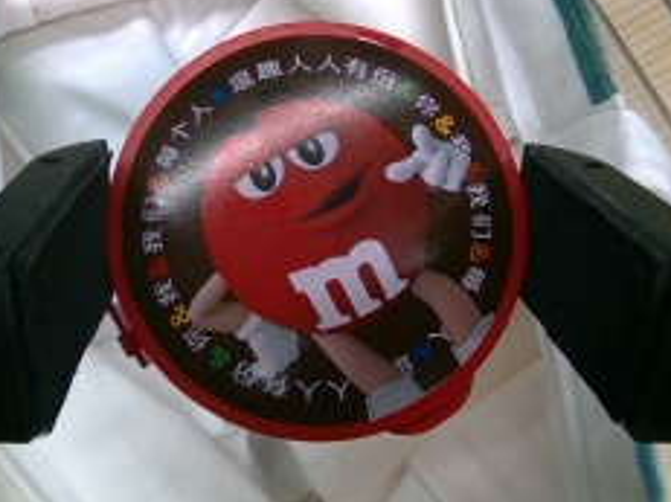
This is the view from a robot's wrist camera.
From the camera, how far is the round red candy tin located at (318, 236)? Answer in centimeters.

9.5 cm

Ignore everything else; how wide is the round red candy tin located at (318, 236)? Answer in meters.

0.064 m

